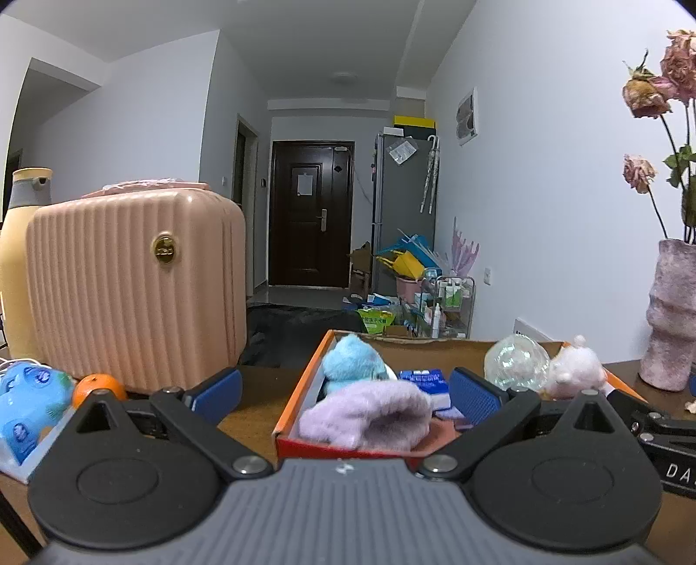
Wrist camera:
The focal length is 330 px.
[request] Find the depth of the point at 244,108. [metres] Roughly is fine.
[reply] The depth is 3.06 m.
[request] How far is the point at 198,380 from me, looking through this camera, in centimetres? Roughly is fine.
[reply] The point at 198,380 sits about 30 cm away.
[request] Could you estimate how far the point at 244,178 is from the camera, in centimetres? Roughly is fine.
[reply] It's about 367 cm away.
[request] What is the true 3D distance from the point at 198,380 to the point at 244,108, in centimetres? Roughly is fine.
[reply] The distance is about 360 cm.
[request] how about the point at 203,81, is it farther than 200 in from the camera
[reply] No
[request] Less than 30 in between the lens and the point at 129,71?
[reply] No
